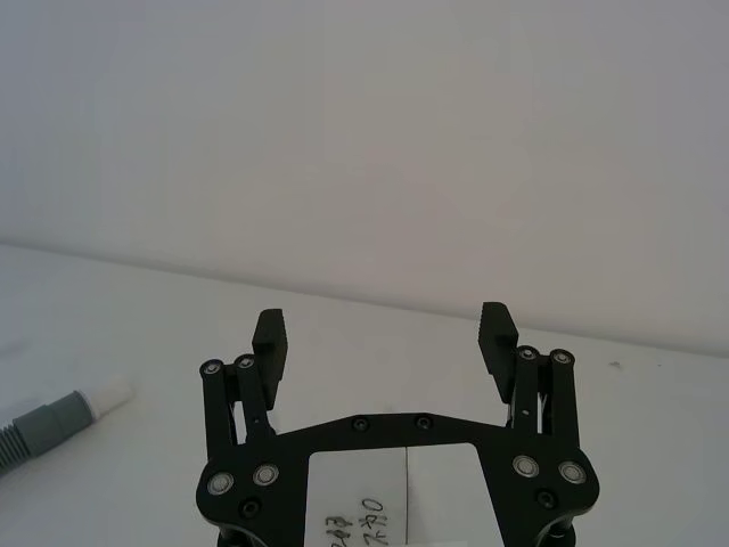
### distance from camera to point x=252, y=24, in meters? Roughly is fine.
0.40

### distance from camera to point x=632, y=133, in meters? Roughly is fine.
0.37

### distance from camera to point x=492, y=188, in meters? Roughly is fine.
0.42

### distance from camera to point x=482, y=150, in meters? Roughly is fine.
0.41

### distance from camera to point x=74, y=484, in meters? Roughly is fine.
0.28

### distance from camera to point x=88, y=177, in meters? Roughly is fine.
0.52

